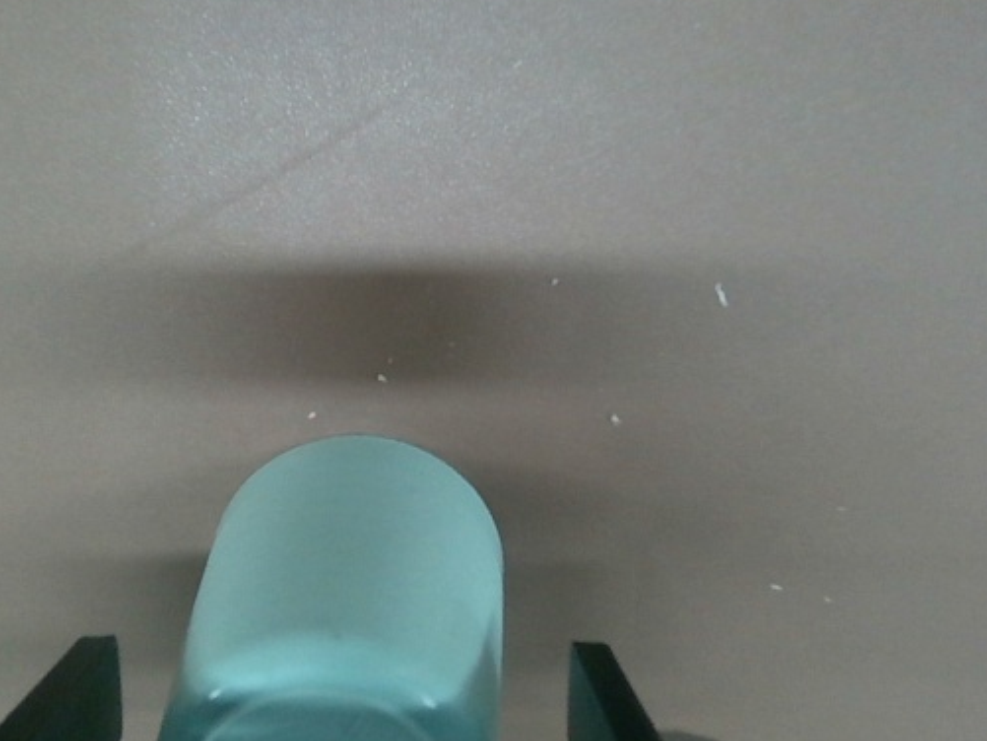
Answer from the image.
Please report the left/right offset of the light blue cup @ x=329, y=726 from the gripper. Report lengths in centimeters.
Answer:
0.1 centimetres left
